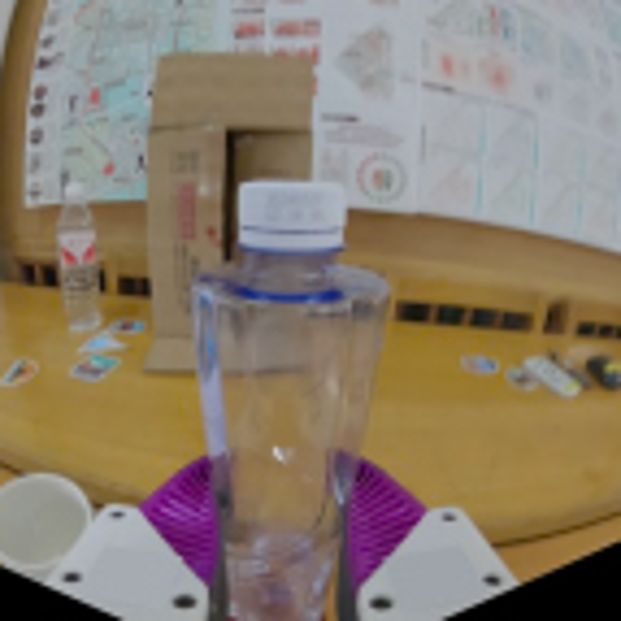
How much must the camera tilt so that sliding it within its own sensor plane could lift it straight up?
21°.
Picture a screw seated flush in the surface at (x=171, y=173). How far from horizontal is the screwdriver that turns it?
2°.
